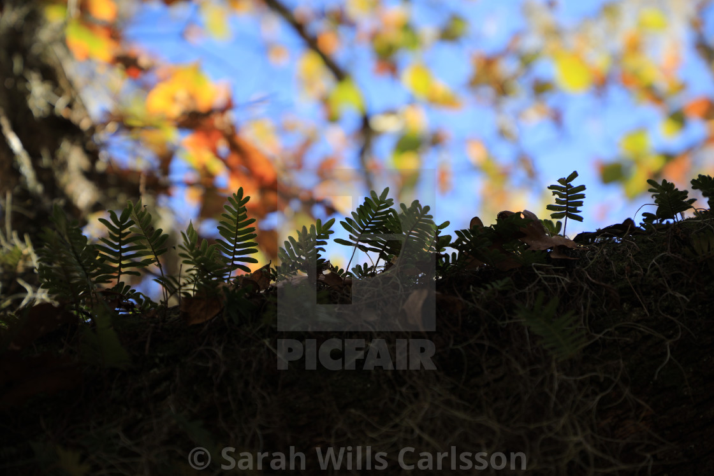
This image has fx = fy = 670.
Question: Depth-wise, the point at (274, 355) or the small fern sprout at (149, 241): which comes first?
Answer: point at (274, 355)

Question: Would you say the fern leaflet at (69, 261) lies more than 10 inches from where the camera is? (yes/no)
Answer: yes

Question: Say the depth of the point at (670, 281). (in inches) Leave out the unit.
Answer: 22.9

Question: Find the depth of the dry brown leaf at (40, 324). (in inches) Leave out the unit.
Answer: 22.0

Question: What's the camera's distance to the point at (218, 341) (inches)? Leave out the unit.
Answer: 22.0

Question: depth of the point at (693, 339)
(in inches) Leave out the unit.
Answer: 21.5

